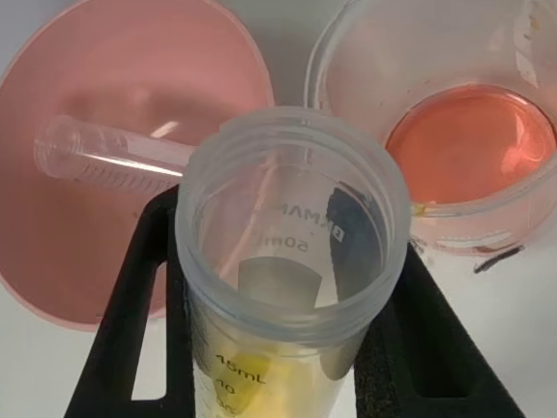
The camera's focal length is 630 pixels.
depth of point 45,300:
0.261m
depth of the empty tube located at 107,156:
0.294m
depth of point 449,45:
0.239m
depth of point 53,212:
0.306m
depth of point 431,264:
0.279m
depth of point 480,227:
0.261m
